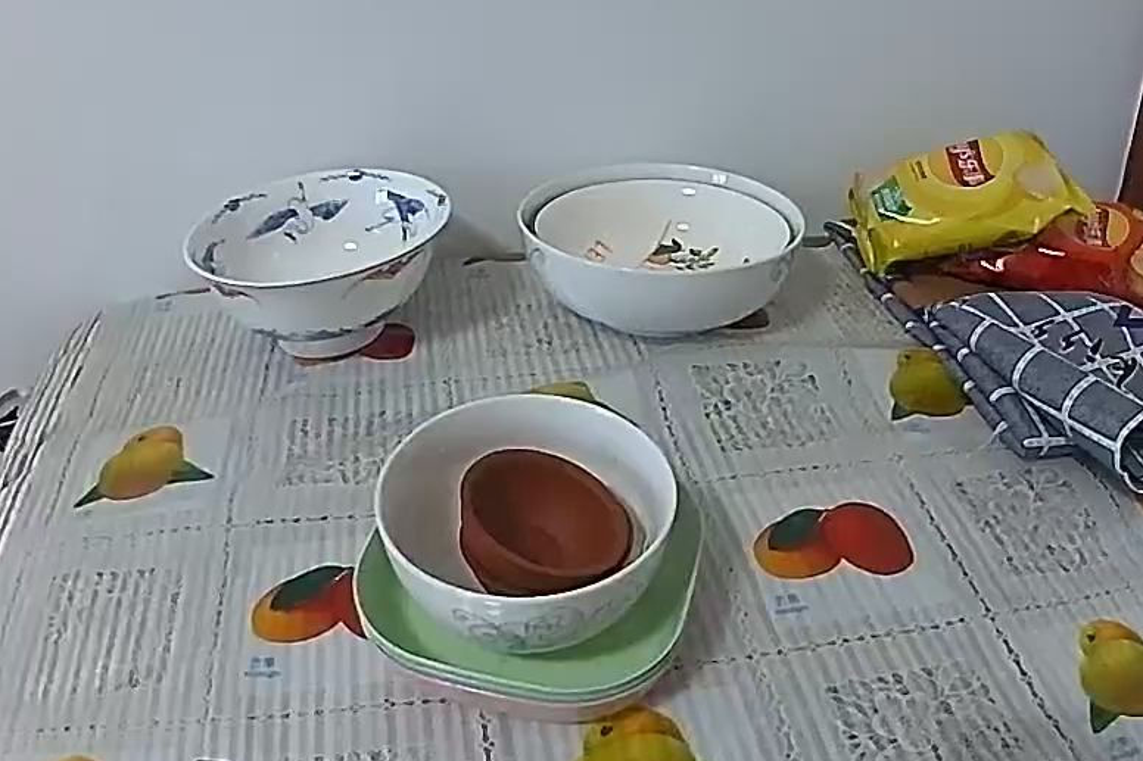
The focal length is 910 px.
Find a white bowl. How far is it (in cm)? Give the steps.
Pixel: (430, 458)
Endpoints: (377, 523), (672, 523)
Span in the image = 672 - 377 = 295 px
Real span ≈ 12.1 cm
Distance = focal length · real span / span in the image = 910 · 12.1 / 295 = 37.3 cm
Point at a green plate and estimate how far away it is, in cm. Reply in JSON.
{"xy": [635, 645], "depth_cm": 35.6}
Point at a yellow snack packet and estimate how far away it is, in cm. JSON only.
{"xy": [980, 193], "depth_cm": 61.2}
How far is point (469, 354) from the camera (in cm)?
57.0
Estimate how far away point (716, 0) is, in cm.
60.4
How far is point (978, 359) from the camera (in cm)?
53.6
